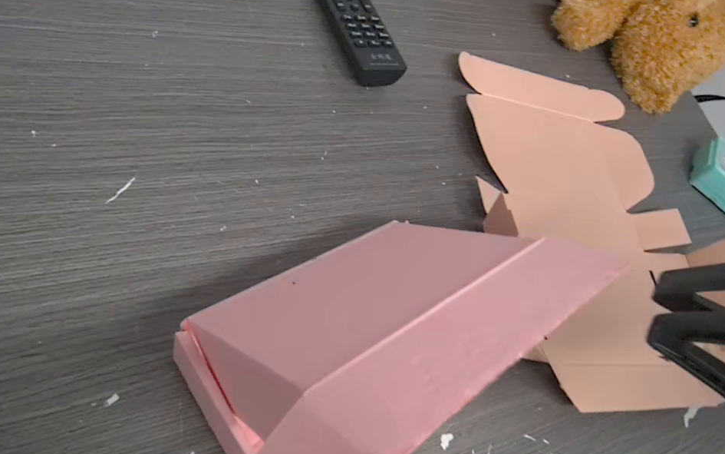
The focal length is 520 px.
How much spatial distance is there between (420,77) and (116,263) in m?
0.299

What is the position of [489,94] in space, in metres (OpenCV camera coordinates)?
(0.116, -0.110, 0.497)

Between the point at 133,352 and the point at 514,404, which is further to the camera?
the point at 514,404

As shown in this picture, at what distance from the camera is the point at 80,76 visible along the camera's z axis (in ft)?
1.086

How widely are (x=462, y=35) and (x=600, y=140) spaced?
0.551ft

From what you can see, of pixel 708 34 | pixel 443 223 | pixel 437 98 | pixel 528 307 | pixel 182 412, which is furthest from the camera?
pixel 708 34

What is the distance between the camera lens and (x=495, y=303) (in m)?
0.199

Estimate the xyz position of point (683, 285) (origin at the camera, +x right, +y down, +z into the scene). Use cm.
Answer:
(14.0, 2.5, 22.9)

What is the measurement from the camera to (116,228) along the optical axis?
0.291 meters

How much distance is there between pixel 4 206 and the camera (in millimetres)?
272

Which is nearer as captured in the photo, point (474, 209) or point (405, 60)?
point (474, 209)

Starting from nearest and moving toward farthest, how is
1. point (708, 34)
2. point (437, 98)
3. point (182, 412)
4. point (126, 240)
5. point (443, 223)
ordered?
point (182, 412), point (126, 240), point (443, 223), point (437, 98), point (708, 34)

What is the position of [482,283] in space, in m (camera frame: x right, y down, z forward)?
(0.049, 0.023, 0.214)

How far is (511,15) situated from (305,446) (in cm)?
53.8

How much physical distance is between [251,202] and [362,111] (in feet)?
0.427

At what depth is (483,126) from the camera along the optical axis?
1.522 ft

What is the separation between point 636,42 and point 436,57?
0.243 m

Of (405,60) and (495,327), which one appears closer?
(495,327)

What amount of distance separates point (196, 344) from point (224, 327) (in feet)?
0.080

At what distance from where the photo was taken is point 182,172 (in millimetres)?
326

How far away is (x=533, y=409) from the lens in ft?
1.141

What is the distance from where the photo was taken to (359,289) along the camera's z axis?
0.767ft

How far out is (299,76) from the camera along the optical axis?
0.411 meters
